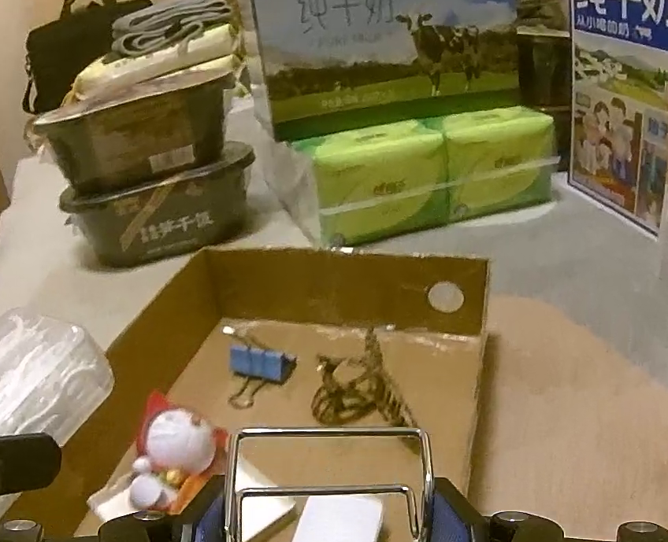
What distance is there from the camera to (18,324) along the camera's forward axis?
8.14 inches

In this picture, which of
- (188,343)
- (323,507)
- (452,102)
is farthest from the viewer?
(452,102)

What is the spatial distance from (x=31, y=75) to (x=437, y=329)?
4.500 feet

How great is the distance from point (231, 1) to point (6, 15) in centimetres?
67.4

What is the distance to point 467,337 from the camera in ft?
1.332

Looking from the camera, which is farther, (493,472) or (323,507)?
(493,472)

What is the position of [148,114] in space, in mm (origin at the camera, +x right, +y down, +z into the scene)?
(-171, -150, 520)

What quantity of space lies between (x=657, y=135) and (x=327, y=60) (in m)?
0.316

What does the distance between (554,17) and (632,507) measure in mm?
1421

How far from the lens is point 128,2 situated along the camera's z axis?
4.450 feet

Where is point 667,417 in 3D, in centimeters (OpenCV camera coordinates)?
(20.9, 8.5, 31.8)

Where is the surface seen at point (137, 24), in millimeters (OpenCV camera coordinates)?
(-394, -515, 1089)

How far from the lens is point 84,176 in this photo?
0.542 m

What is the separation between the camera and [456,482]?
29.4 centimetres

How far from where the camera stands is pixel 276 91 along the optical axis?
53.5cm

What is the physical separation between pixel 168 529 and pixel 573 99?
62.7 centimetres

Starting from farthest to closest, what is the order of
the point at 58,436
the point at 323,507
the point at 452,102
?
the point at 452,102, the point at 323,507, the point at 58,436

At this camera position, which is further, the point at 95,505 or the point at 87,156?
the point at 87,156

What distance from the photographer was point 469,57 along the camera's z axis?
0.568 m

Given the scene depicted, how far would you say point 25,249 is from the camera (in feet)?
2.220

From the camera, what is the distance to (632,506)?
0.265 metres

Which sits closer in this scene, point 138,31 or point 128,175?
point 128,175

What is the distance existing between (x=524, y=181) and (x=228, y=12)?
0.850 meters
